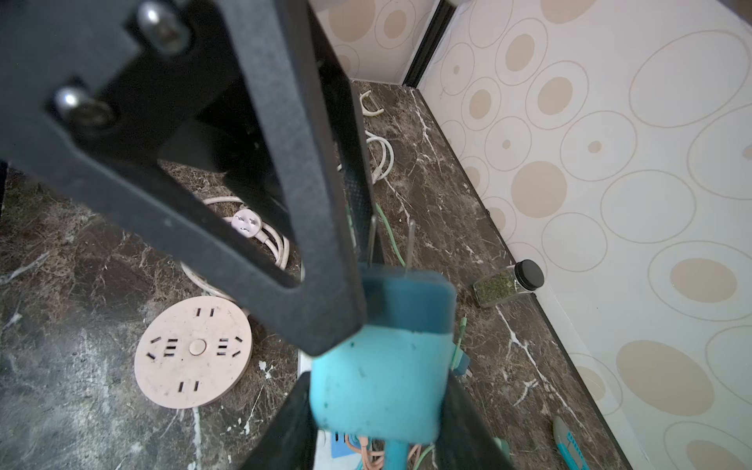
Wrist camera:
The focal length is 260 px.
If columns are counted from the image's left edge, is the teal charger plug located at (380, 379)'s column number minus the herb jar located at (518, 279)'s positive or negative? Format: JSON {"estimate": "negative"}
Would the centre of the photo get closer to the herb jar located at (518, 279) if the herb jar located at (518, 279) were nudged slightly leftward? Format: JSON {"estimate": "yes"}
